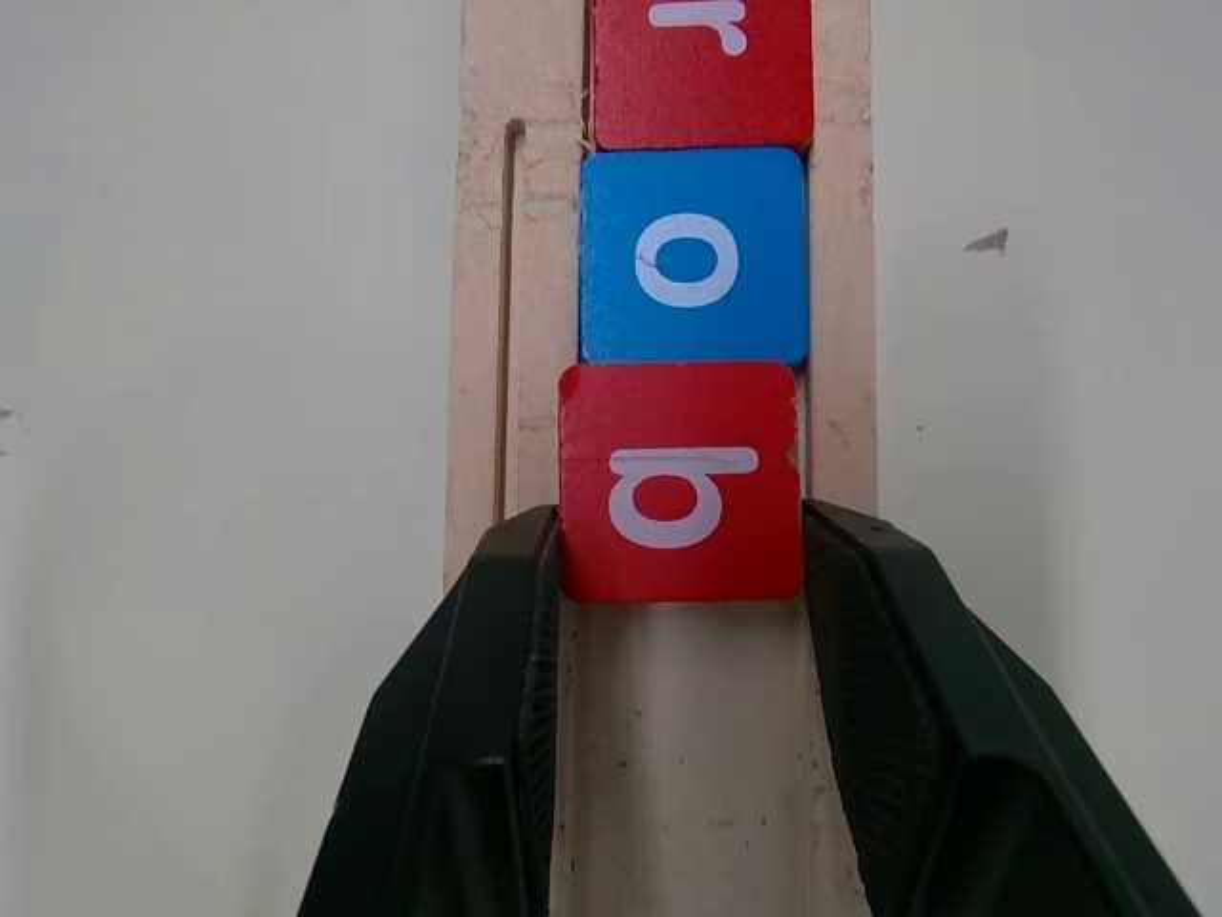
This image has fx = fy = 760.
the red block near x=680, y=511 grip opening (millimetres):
30
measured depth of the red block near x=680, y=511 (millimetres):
94
